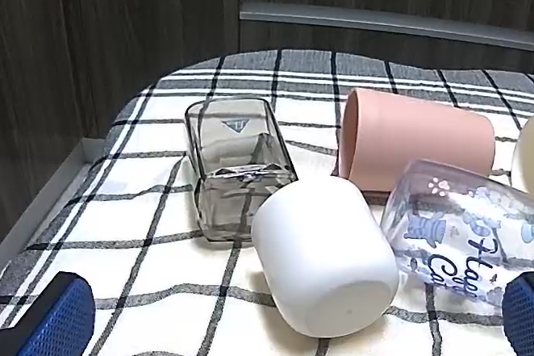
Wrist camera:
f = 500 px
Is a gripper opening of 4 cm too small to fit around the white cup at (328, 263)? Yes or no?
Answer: Yes.
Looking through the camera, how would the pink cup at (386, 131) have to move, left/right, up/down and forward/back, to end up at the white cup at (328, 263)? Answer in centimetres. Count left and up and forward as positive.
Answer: (+4.5, -6.2, -10.5)
